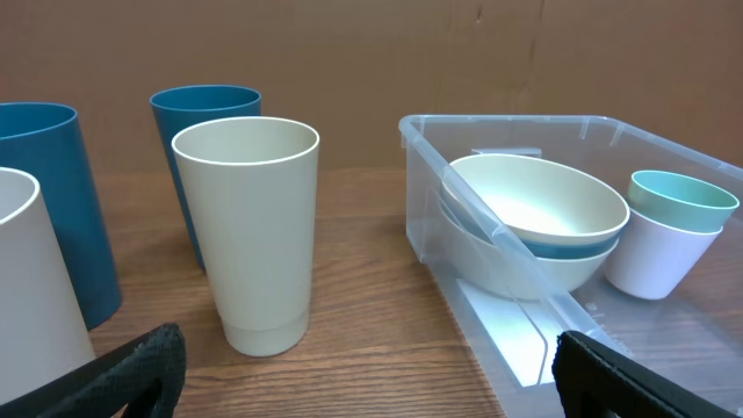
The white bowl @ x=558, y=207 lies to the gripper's right.
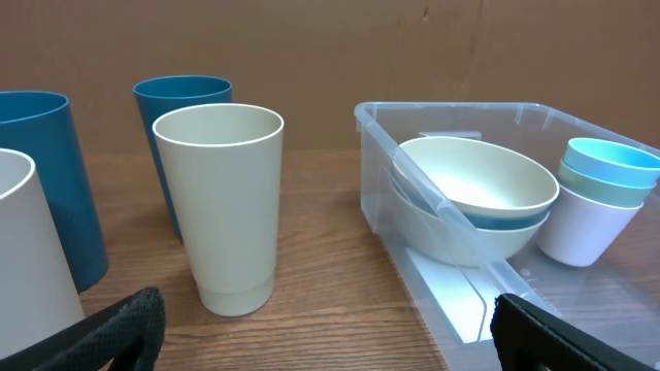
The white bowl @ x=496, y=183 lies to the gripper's right.
